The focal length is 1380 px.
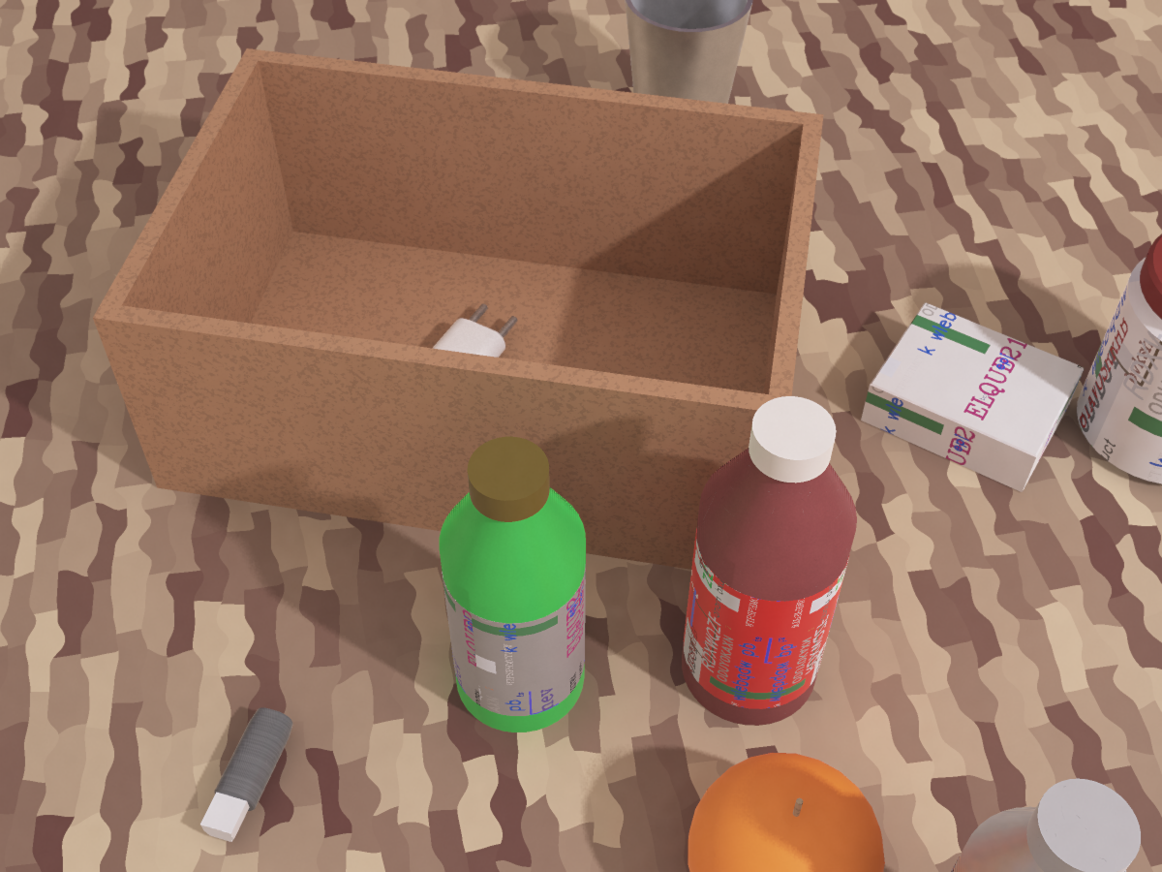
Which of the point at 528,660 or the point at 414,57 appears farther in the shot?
the point at 414,57

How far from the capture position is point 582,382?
1.880 feet

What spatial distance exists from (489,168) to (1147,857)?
45.8cm

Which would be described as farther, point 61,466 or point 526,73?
point 526,73

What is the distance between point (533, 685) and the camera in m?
0.573

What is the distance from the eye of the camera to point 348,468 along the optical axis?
25.43 inches

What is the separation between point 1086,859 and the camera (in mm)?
405

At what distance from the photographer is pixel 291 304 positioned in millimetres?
766

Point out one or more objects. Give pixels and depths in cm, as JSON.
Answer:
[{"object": "bottle", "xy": [768, 568], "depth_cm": 51.6}, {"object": "box", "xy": [971, 395], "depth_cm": 69.0}]

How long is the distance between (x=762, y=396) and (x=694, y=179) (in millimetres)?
194

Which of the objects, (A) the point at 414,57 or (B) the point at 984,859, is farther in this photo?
(A) the point at 414,57

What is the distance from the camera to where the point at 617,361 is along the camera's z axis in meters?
0.740

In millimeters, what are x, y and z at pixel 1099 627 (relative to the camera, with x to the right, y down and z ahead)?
(239, 88, 639)

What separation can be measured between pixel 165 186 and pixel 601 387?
1.285ft

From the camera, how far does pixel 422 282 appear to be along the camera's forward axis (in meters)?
0.778

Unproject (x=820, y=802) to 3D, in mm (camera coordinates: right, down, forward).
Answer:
(88, 135, 510)

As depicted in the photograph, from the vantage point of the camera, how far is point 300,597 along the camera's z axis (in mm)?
647

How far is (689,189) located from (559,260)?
94 millimetres
